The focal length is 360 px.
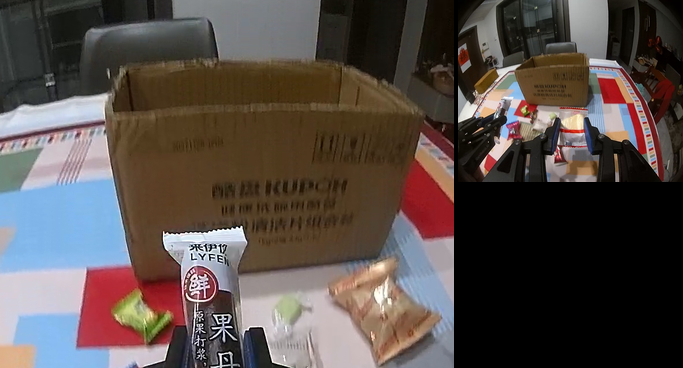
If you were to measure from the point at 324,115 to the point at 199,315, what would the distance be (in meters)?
0.166

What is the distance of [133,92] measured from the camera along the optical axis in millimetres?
341

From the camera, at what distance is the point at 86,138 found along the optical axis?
1.745 feet

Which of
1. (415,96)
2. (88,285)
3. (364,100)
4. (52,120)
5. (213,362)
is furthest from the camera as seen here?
(415,96)

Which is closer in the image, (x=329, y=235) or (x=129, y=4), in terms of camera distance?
(x=329, y=235)

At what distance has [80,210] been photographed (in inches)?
14.99

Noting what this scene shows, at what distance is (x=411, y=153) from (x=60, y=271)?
325 mm

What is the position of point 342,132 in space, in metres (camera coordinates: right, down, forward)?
(0.079, -0.038, 0.235)

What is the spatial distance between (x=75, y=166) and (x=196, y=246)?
0.393 meters

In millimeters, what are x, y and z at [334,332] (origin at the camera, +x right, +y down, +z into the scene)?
(87, 116, 255)

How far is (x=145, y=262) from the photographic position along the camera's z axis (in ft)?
0.905

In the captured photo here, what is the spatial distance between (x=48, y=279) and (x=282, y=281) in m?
0.217

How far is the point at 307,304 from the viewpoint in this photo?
280mm

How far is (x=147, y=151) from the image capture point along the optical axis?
0.224 meters

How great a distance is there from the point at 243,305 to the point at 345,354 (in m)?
0.093

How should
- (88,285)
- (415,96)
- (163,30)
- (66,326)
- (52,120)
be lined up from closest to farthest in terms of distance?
(66,326) < (88,285) < (52,120) < (163,30) < (415,96)

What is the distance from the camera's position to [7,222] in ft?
1.196

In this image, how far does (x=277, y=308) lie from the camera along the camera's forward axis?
266 millimetres

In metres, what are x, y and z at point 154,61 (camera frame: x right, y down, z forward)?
(-0.194, -0.340, 0.919)

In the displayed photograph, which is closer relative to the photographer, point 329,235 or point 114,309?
point 114,309

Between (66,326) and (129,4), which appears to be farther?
(129,4)

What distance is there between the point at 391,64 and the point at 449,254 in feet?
9.178

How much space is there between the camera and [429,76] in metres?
2.078
